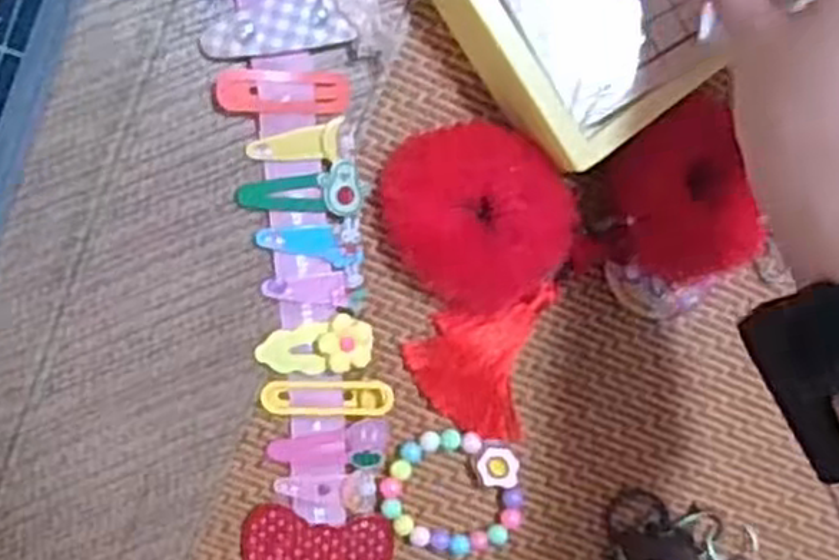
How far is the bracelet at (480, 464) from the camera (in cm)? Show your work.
Edges: (378, 493), (522, 493)
True size ≈ 6.6 cm
Apparent size = 522 − 378 = 144 px
Focal length ≈ 970 px
Distance from the camera = focal length × true size ÷ apparent size = 970 × 6.6 ÷ 144 = 44.5 cm
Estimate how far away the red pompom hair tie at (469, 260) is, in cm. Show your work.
Edges: (481, 119), (483, 438)
True size ≈ 13.9 cm
Apparent size = √((483 − 481)² + (438 − 119)²) = 319 px
Distance from the camera = focal length × true size ÷ apparent size = 970 × 13.9 ÷ 319 = 42.3 cm
